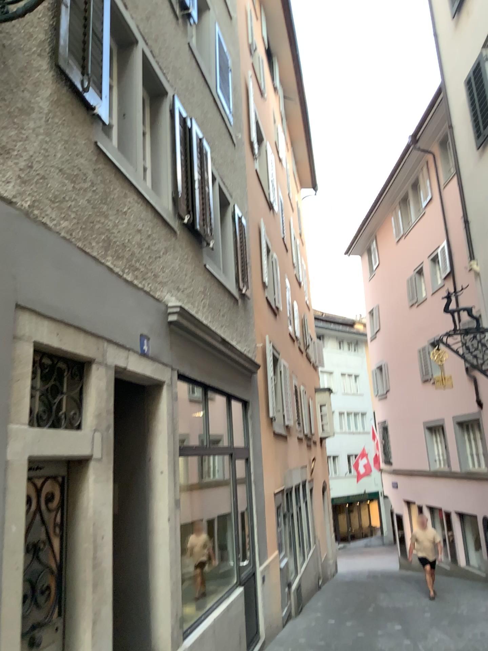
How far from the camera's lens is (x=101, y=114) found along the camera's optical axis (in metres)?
3.70

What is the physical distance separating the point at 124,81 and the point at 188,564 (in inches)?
161

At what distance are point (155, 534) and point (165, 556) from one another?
201mm

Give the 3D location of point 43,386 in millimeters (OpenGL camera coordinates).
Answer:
(-1129, -351, -3037)

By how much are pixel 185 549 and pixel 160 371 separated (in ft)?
5.02

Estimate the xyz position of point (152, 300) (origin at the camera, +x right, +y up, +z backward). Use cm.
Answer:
(-74, 19, -437)

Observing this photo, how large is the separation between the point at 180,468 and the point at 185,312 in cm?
136

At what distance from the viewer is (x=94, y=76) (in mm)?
3602

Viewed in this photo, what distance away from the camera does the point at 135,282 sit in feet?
13.4

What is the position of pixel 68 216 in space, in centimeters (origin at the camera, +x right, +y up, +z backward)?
(-106, 65, -327)

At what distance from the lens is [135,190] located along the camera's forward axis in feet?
14.2

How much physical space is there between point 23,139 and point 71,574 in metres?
2.40

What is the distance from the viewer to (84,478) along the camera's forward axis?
3.23 meters

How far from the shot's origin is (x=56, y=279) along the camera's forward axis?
308 cm

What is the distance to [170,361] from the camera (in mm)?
4613

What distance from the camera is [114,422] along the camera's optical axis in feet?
14.5

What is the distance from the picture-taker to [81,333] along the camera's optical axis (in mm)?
3307
